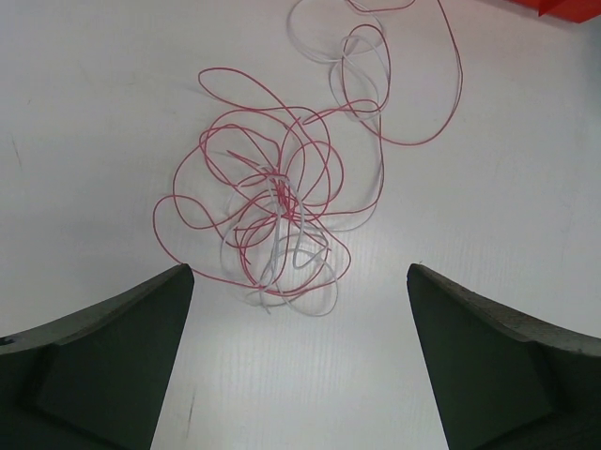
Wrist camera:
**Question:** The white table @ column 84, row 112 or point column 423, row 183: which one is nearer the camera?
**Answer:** white table @ column 84, row 112

